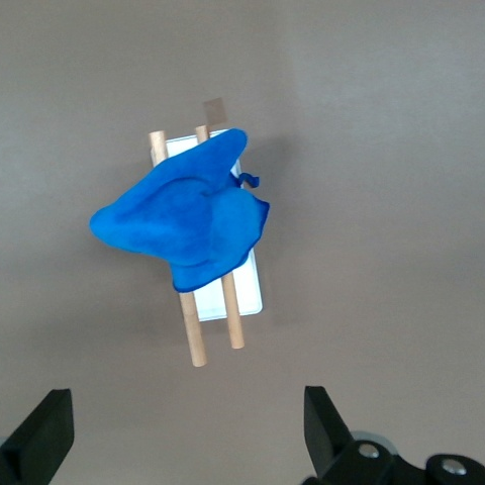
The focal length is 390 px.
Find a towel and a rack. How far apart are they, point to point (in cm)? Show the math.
Towel: at (183, 216), depth ≈ 34.8 cm
Rack: at (245, 293), depth ≈ 51.9 cm
Offset in the image plane ≈ 11.1 cm
Depth offset = 51.9 - 34.8 = 17.1 cm
Straight-line distance = √(offset in the image plane² + depth offset²) = √(11.1² + 17.1²) = 20.4 cm
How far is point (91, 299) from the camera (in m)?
0.540
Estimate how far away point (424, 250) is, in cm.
49.8
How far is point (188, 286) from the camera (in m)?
0.389
